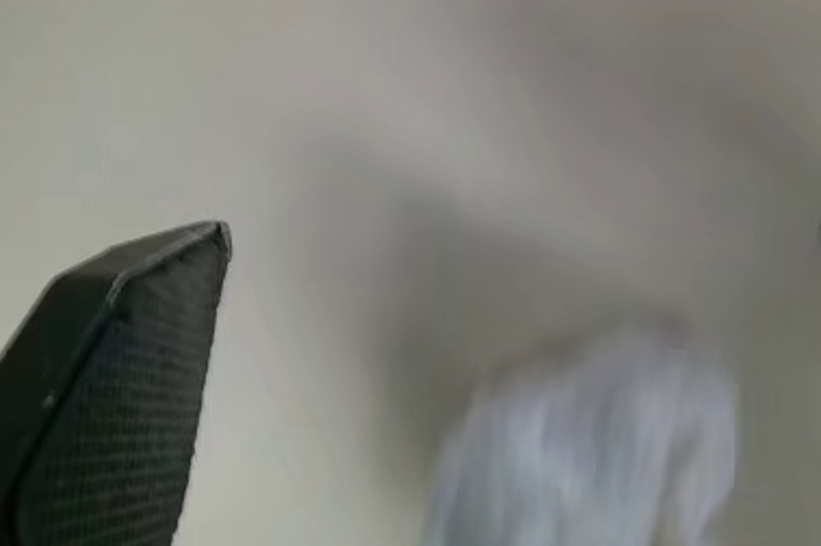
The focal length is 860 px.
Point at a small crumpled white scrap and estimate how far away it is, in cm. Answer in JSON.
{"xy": [585, 510], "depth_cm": 12.9}
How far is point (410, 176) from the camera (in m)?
0.17
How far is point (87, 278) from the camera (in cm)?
7.4
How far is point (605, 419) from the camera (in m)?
0.13
